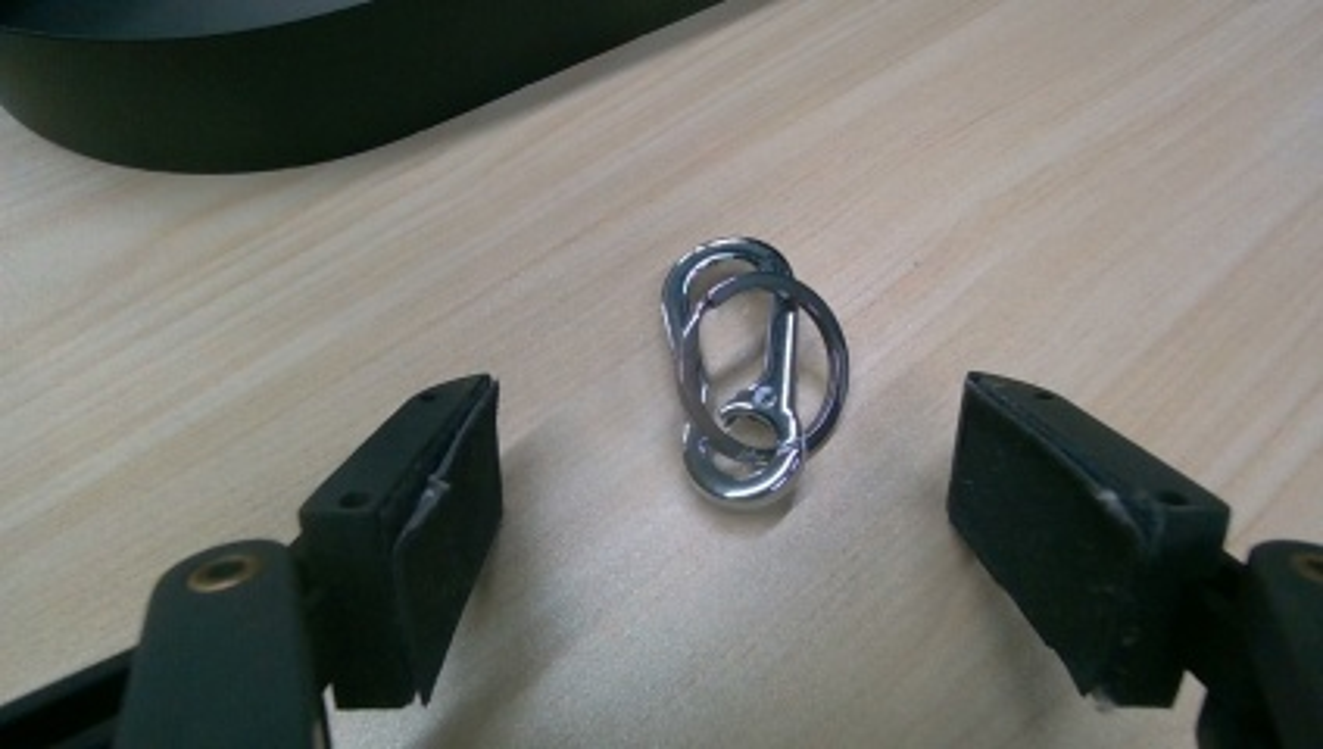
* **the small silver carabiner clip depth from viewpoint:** 10 cm.
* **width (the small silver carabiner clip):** 3 cm.
